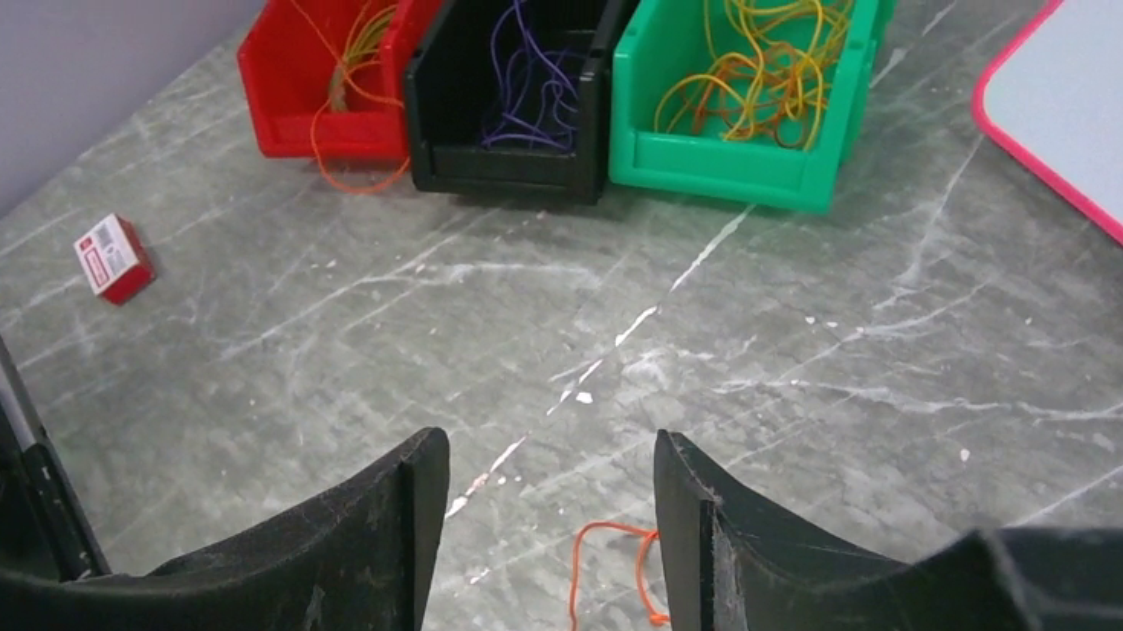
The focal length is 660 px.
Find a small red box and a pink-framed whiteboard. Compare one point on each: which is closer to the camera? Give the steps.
Small red box: pixel (112, 252), depth ≈ 47.5 cm
Pink-framed whiteboard: pixel (1091, 98), depth ≈ 30.8 cm
Comparison: 30.8 < 47.5
Answer: pink-framed whiteboard
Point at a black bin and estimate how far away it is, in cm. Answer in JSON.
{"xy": [466, 167], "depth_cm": 39.4}
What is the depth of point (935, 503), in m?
0.285
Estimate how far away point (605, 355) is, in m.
0.357
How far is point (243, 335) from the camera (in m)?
0.429
